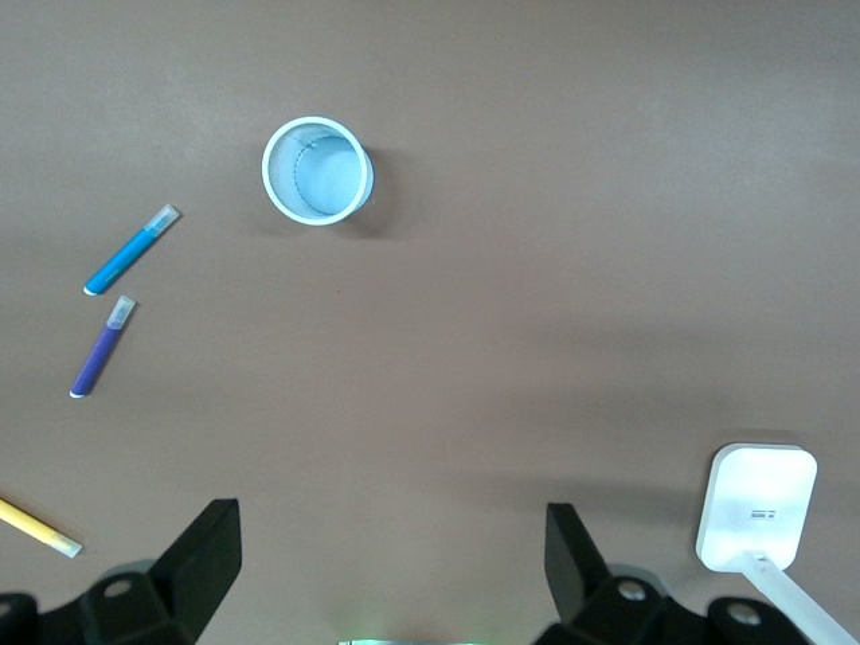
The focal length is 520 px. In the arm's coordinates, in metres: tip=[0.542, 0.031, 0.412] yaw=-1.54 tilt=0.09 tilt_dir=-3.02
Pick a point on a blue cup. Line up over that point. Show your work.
Blue cup: at (319, 169)
Spot straight below the gripper: (416, 302)
Gap right in the picture ≈ -0.097 m
Gap up in the picture ≈ 0.141 m
Picture right, in the arm's axes = (cos(yaw), sin(yaw)) = (cos(-1.54), sin(-1.54)) = (0.031, -1.000)
Picture up, in the arm's axes = (-sin(yaw), cos(yaw)) = (1.000, 0.031)
Move = gap right * picture right + gap up * picture up = -0.097 * (0.031, -1.000) + 0.141 * (1.000, 0.031) = (0.138, 0.101) m
Goal = tip + move = (0.542, 0.031) + (0.138, 0.101) = (0.680, 0.132) m
Length of the move = sqrt(0.138^2 + 0.101^2) = 0.171 m
Lined up to begin with (within 0.02 m)? 0.171 >= 0.02, so no
